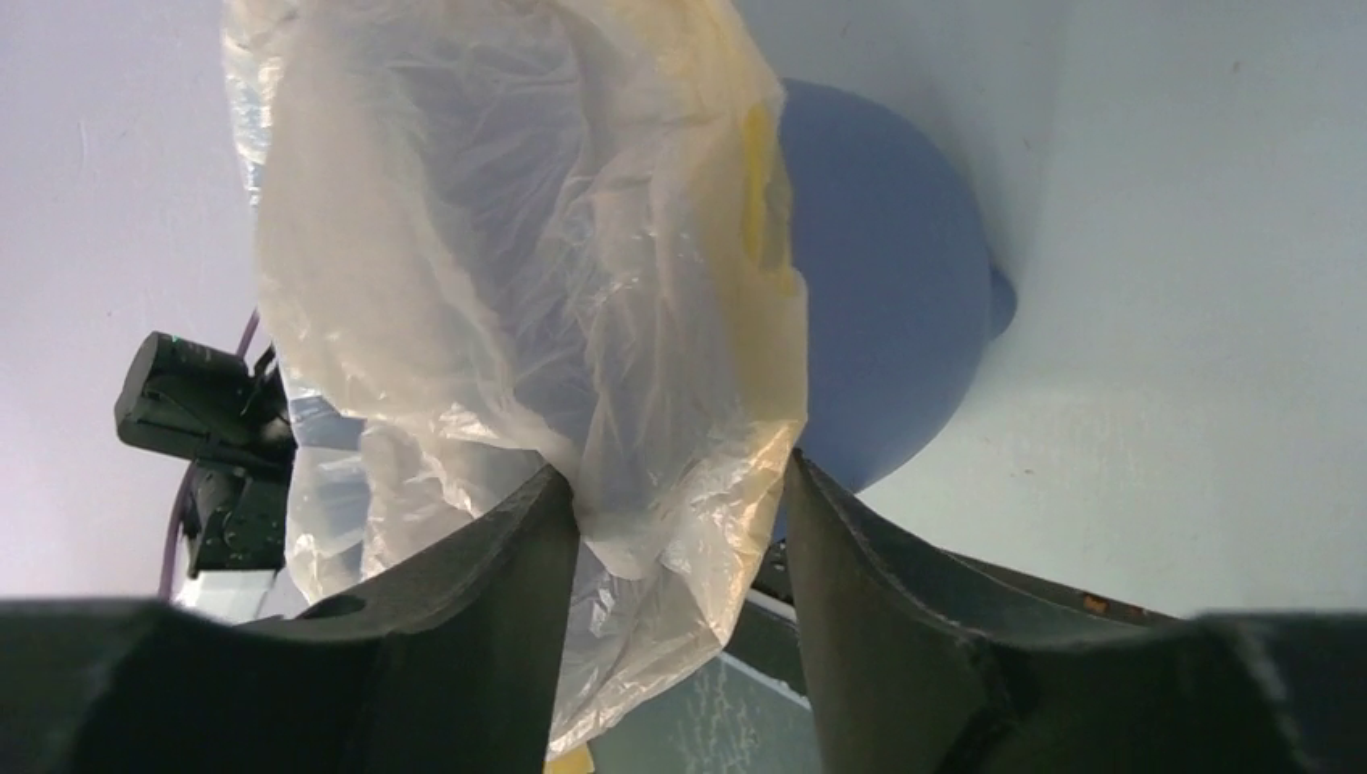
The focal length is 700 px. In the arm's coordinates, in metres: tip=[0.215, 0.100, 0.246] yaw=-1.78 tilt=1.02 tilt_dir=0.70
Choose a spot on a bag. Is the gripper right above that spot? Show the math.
Bag: pixel (534, 294)
Where the gripper would land: (682, 466)
Gap right in the image ≈ -0.024 m
Gap up in the image ≈ 0.036 m
Image right, in the arm's axes = (cos(yaw), sin(yaw)) = (cos(-1.78), sin(-1.78)) = (-0.208, -0.978)
Image up, in the arm's axes = (-sin(yaw), cos(yaw)) = (0.978, -0.208)
Move = gap right × image right + gap up × image up = -0.024 × (-0.208, -0.978) + 0.036 × (0.978, -0.208) = (0.040, 0.016) m
New position = tip + move = (0.215, 0.100) + (0.040, 0.016) = (0.255, 0.116) m
Distance to move = √(0.040² + 0.016²) = 0.043 m
Lined up (within 0.02 m)? 0.043 ≥ 0.02, so no
